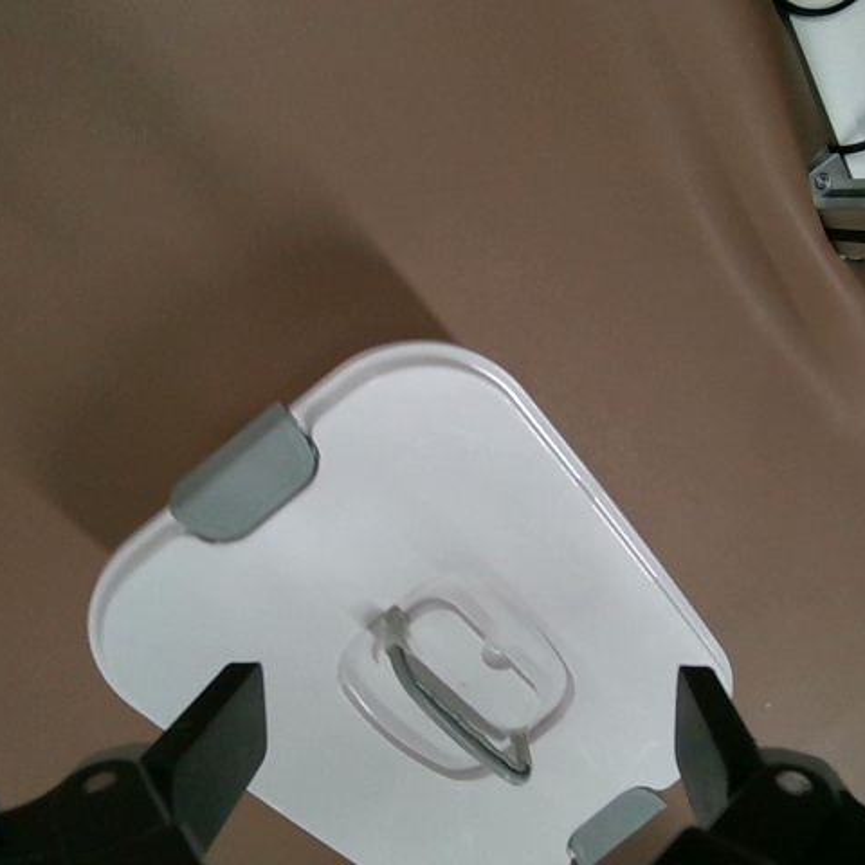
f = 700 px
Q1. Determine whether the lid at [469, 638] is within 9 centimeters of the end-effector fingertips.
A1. No.

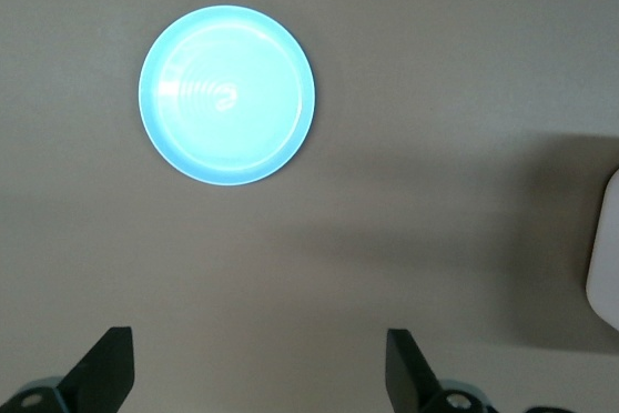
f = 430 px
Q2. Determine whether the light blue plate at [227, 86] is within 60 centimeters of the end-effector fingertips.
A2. Yes.

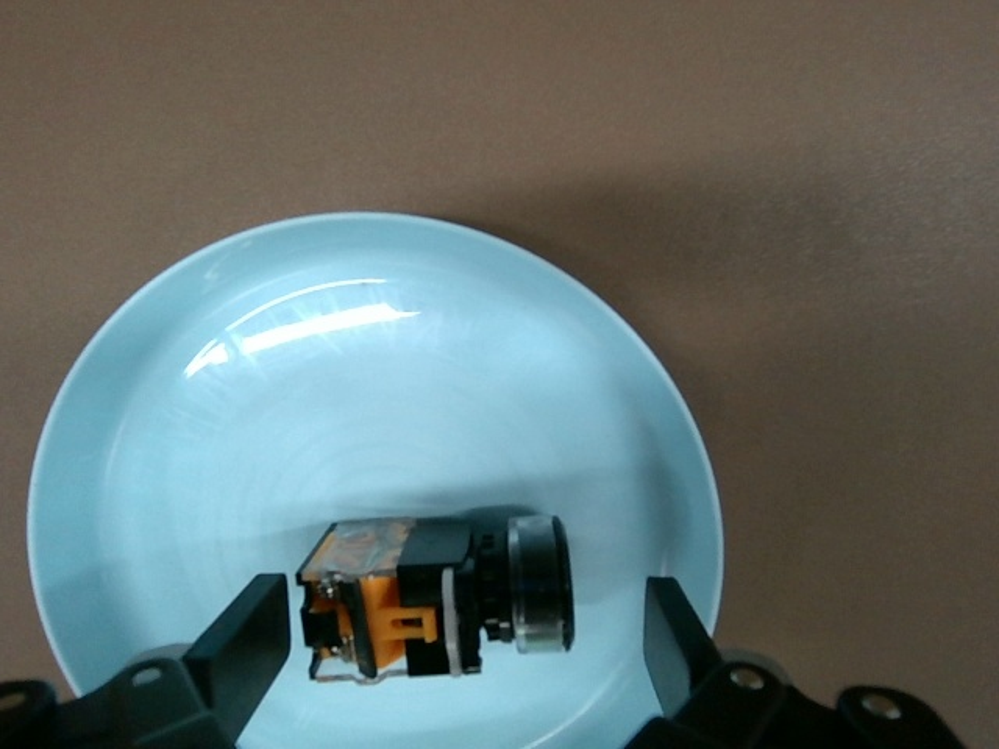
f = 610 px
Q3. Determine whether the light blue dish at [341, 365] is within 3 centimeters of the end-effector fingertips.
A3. No.

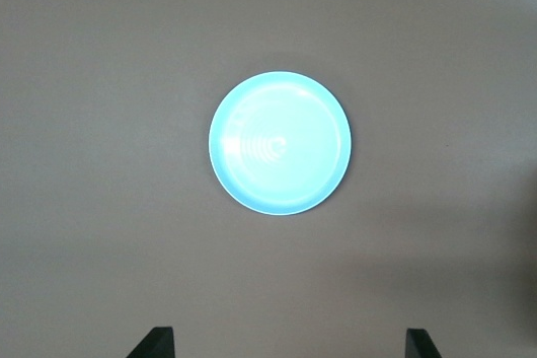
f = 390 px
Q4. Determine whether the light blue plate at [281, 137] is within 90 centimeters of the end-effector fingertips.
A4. Yes.

